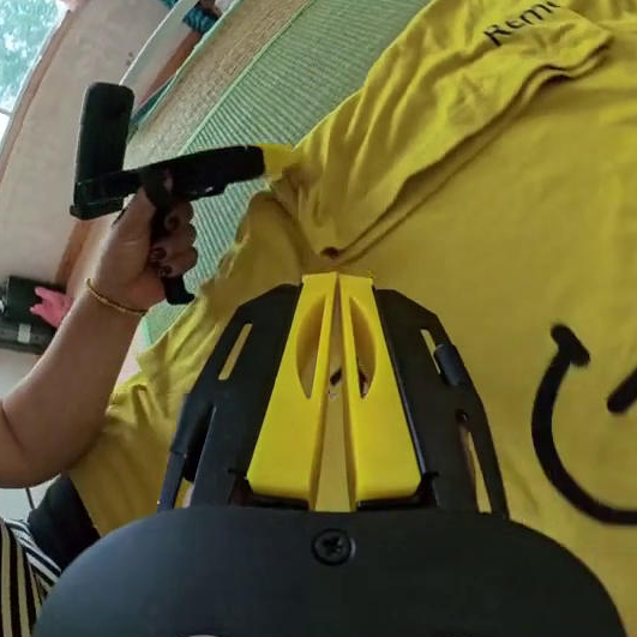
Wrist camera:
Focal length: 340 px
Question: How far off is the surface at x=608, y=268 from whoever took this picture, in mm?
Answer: 149 mm.

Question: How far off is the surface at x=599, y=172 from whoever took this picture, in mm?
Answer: 152 mm.

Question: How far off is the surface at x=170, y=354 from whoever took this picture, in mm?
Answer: 361 mm.

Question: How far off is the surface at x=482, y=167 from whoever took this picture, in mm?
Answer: 200 mm.

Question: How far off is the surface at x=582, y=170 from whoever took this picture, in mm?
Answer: 159 mm.

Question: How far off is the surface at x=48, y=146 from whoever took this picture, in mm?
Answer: 1981 mm.

